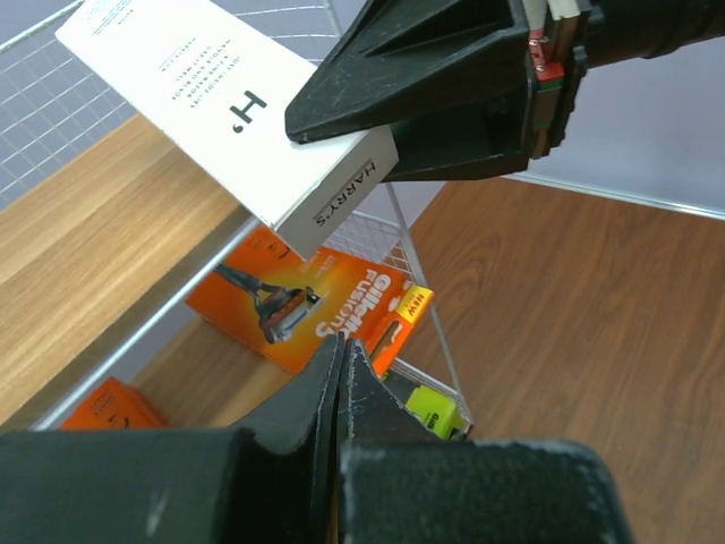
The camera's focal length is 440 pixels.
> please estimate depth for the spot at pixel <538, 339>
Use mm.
about 556 millimetres
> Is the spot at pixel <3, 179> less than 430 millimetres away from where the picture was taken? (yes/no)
yes
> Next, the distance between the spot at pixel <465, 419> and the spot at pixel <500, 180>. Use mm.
about 440 millimetres
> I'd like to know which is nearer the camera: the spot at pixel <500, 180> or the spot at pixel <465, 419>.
the spot at pixel <465, 419>
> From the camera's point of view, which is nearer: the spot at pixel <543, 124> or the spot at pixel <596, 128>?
the spot at pixel <543, 124>
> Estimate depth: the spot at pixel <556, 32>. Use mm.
about 124 millimetres
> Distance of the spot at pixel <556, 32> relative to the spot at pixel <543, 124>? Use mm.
about 35 millimetres
